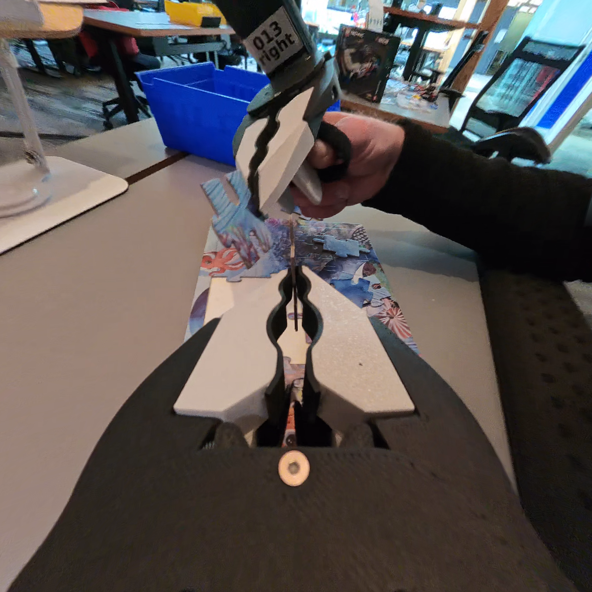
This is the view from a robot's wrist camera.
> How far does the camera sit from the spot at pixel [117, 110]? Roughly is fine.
~235 cm
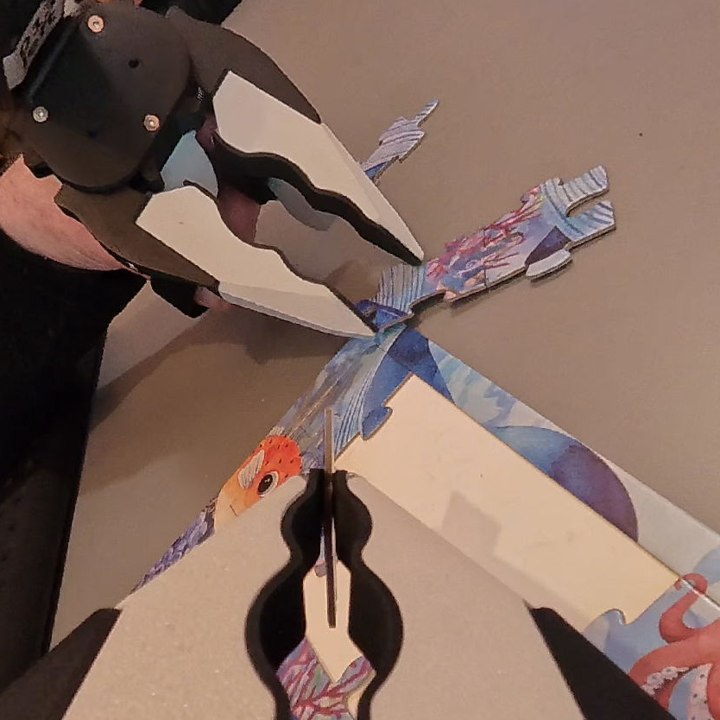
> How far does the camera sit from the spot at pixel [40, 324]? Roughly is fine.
~42 cm
